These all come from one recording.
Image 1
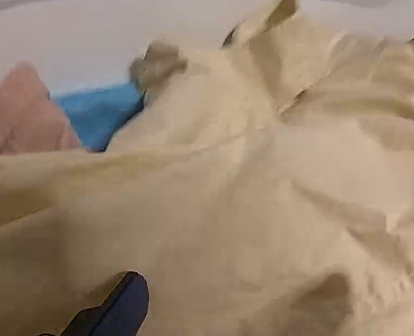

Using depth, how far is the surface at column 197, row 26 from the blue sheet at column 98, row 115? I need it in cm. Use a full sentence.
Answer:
The vector from the surface at column 197, row 26 to the blue sheet at column 98, row 115 has a length of 12.0 cm.
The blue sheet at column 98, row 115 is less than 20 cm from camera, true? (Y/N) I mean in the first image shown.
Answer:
N
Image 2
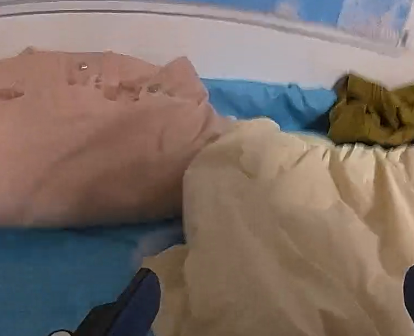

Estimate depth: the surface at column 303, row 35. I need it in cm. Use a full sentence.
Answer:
Looking through the camera, the surface at column 303, row 35 is about 46.8 cm away.
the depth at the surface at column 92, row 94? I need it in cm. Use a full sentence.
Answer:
The distance between the lens and the surface at column 92, row 94 is 38.9 cm.
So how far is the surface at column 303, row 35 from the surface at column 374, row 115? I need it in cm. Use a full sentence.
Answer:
The 3D distance between the surface at column 303, row 35 and the surface at column 374, row 115 comes to 16.8 cm.
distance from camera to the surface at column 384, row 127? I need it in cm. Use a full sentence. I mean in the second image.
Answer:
The surface at column 384, row 127 appears at a camera distance of 47.4 cm.
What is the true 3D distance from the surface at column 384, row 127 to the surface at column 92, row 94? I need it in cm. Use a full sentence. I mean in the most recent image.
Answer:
As the crow flies, the surface at column 384, row 127 to the surface at column 92, row 94 is 42.9 cm.
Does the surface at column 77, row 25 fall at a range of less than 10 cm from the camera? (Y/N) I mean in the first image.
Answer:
N
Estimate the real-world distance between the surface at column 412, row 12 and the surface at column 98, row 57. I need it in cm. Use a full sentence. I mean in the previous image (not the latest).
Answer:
The distance of the surface at column 412, row 12 from the surface at column 98, row 57 is about 39.8 cm.
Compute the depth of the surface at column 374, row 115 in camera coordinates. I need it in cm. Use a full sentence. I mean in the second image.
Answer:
The z-distance from the camera to the surface at column 374, row 115 is 47.5 cm.
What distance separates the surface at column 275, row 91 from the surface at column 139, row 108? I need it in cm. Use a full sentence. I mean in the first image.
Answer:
The straight-line distance between the surface at column 275, row 91 and the surface at column 139, row 108 is 12.4 cm.
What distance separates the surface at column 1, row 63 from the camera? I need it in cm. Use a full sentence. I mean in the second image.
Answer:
The range from the camera to the surface at column 1, row 63 is 39.0 cm.
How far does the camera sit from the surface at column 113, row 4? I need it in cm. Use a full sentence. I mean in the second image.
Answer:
The scene depth at the surface at column 113, row 4 is 39.9 cm.
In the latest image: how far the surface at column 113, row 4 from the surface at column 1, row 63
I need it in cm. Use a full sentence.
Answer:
In the real scene, the surface at column 113, row 4 and the surface at column 1, row 63 are separated by 17.7 cm, point to point.
